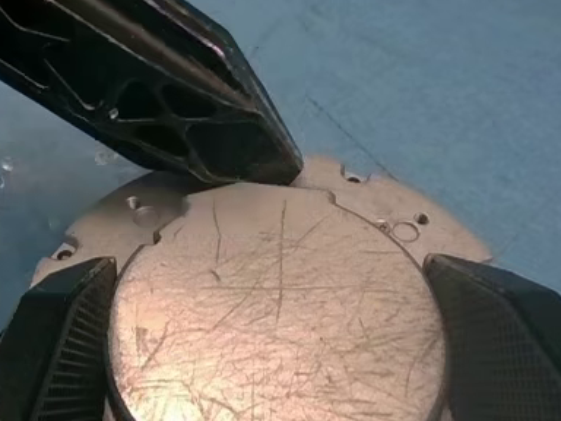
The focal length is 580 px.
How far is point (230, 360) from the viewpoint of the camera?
8.9 centimetres

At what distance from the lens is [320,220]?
10.9 cm

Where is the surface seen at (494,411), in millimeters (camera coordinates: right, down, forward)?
(29, 28, 84)

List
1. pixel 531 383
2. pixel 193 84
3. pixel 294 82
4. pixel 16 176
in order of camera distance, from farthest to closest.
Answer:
pixel 294 82
pixel 16 176
pixel 193 84
pixel 531 383

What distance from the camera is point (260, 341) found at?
0.299 feet

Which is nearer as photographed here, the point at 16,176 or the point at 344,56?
the point at 16,176

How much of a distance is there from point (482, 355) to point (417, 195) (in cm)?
4.1

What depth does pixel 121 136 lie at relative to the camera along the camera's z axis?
10.7cm

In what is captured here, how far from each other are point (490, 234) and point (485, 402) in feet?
0.315

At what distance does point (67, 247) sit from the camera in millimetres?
105

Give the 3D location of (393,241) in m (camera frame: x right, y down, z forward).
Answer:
(0.020, 0.006, 0.108)

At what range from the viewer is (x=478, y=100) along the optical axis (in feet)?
0.703

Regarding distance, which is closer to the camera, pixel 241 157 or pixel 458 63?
pixel 241 157

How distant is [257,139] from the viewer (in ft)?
0.369

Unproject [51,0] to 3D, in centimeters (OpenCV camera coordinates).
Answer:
(-3.7, -3.4, 8.9)

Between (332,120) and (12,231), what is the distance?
0.355ft

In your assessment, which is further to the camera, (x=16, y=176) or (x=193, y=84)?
(x=16, y=176)

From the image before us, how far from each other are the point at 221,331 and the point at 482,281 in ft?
0.133

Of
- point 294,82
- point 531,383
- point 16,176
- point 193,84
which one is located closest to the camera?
point 531,383

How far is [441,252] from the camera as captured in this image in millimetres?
112

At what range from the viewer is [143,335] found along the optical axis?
90 millimetres

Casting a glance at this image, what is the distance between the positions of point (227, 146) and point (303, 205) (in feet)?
0.061
